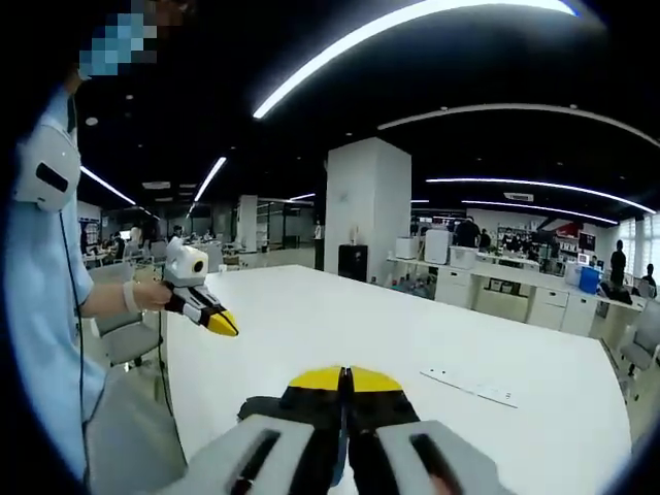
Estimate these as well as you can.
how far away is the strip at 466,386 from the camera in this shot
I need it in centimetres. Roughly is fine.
Approx. 42 centimetres

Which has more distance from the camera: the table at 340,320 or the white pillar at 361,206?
The white pillar

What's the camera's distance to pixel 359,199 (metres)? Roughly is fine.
Approx. 2.99 metres

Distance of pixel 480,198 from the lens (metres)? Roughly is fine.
Approx. 5.04 metres

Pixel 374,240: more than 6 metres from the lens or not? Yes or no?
No

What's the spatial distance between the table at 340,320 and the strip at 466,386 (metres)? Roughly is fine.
Approx. 0.55 metres

